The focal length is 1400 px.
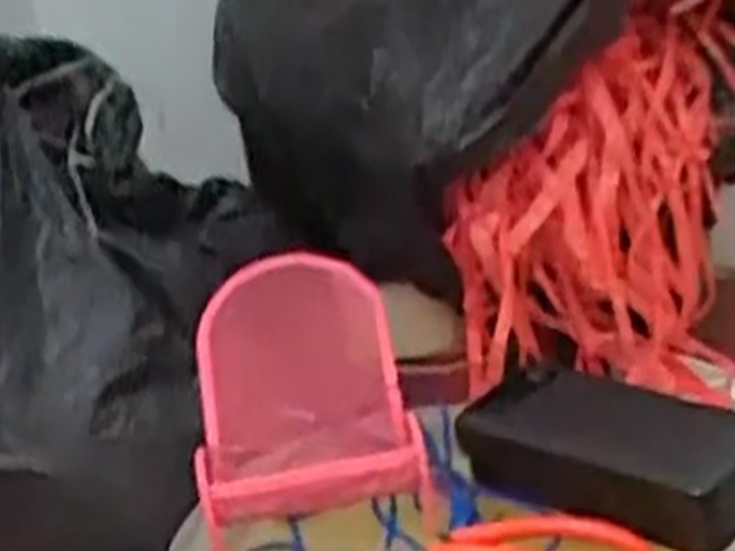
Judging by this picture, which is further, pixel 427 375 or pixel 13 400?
pixel 427 375

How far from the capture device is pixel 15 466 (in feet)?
2.563

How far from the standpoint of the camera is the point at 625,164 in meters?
0.886

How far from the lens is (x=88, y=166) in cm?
84.4

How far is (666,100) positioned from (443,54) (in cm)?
17.0

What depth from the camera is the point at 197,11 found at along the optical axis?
1.033 metres

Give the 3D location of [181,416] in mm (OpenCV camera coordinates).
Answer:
(-106, 80, 806)

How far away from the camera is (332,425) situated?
79.3 centimetres

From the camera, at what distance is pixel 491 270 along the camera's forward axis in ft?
2.838

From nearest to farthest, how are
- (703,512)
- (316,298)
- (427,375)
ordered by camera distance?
(703,512) → (316,298) → (427,375)

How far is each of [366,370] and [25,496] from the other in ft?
0.671

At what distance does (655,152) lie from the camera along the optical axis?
2.926 ft

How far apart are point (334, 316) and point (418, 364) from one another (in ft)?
0.563

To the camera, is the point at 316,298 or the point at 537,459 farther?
the point at 316,298

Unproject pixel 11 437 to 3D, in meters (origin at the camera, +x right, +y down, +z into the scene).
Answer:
(-0.195, 0.089, 0.783)

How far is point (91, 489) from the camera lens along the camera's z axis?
788 millimetres

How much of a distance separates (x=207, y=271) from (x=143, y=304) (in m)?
0.050

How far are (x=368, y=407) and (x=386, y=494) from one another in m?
0.073

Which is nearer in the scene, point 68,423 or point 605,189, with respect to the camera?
point 68,423

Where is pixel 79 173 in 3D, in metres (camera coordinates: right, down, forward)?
(-0.169, -0.059, 0.843)

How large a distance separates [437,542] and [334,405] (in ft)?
0.416

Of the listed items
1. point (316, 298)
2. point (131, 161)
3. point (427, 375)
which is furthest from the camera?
point (427, 375)

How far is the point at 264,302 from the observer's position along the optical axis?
0.759m
